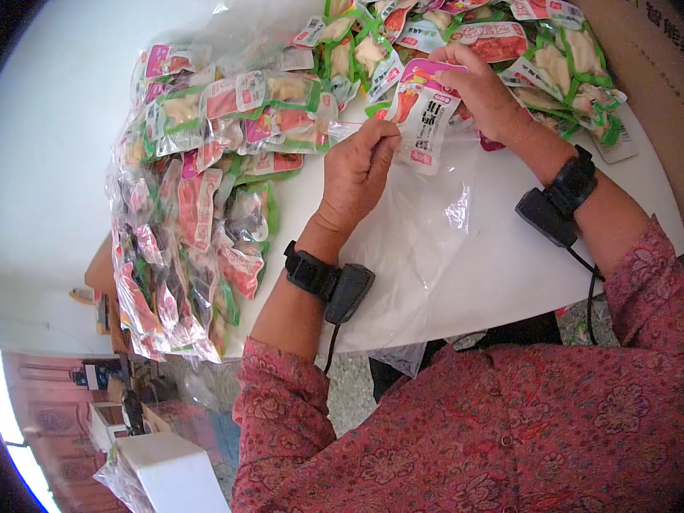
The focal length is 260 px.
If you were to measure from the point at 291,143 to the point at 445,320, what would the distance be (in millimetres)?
309

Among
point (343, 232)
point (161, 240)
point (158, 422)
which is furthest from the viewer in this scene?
point (158, 422)

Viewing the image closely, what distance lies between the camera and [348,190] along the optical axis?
24.1 centimetres

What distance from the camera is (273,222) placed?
1.233 feet

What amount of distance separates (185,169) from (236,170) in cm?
9.5

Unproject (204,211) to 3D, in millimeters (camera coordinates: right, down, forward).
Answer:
(-220, -72, 375)

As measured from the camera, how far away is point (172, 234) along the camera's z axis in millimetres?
384

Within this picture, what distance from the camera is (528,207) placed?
0.209 metres

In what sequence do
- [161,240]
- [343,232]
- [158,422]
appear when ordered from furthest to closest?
[158,422] > [161,240] > [343,232]

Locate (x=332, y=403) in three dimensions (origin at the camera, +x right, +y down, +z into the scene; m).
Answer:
(-0.051, 0.685, 1.088)

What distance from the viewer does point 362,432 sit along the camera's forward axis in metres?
0.216

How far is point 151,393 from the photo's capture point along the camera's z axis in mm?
1636

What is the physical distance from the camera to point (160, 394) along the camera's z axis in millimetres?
1663

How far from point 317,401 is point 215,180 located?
35.9 cm

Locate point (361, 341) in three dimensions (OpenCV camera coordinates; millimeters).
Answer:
(22, 97, 290)

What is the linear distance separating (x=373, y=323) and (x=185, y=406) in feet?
7.031

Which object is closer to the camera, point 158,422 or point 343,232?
point 343,232

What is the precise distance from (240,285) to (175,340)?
203 mm

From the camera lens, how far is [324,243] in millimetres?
271

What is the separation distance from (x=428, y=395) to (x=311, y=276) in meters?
0.224

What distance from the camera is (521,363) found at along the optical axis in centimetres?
23.9
